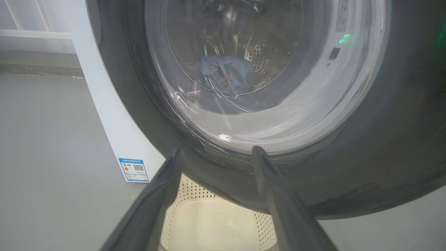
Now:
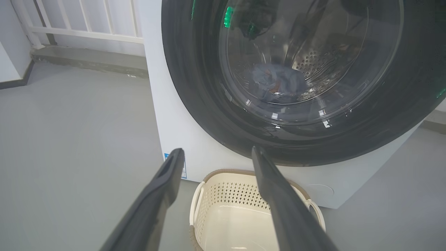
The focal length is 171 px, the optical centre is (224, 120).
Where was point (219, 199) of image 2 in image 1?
[186, 197]
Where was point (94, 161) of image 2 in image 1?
[41, 178]
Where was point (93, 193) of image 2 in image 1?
[44, 213]
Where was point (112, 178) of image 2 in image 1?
[64, 194]
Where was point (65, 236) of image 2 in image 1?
out of view
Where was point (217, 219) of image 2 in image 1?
[185, 217]
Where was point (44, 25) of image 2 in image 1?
out of view
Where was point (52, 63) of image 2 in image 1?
out of view
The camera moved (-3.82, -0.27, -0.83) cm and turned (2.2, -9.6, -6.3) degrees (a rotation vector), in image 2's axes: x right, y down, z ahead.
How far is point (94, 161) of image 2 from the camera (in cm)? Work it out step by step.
In image 1: (41, 178)
Lens distortion: too large to triangulate
Estimated depth ≈ 58.6 cm
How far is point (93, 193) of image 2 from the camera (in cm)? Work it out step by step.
In image 1: (44, 213)
Lens distortion: too large to triangulate
Estimated depth ≈ 49.5 cm
